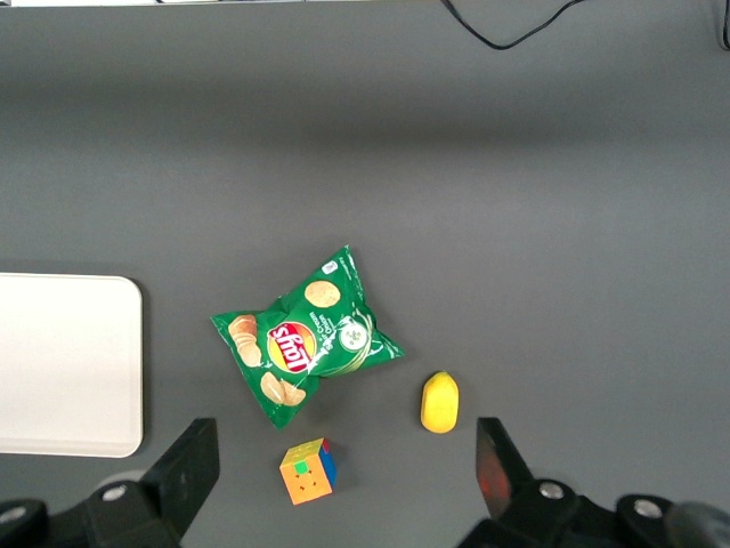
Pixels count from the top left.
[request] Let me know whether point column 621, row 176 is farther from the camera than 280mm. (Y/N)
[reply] Y.
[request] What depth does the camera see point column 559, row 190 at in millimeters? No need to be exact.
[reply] The distance from the camera to point column 559, row 190 comes out to 586mm.
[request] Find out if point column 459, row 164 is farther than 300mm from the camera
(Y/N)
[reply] Y.
